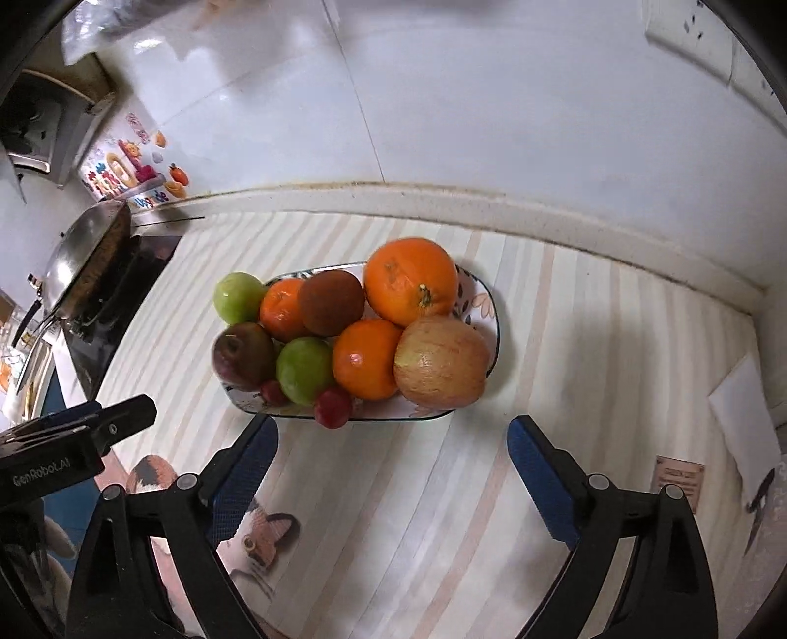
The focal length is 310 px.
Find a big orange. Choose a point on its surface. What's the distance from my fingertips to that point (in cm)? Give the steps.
Where the fingertips would meet: pixel (394, 417), depth ~ 12.9 cm
Big orange: pixel (364, 351), depth ~ 21.1 cm
Forward = object depth - fingertip depth = 21.1 - 12.9 = 8.2 cm
Right of the fingertips ~ -2.0 cm
Down from the fingertips ~ -2.4 cm
Distance = sqrt(forward**2 + right**2 + down**2) = sqrt(8.2**2 + (-2.0)**2 + (-2.4)**2) = 8.8 cm
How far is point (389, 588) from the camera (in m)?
0.18
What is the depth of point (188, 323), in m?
0.37
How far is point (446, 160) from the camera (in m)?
0.28
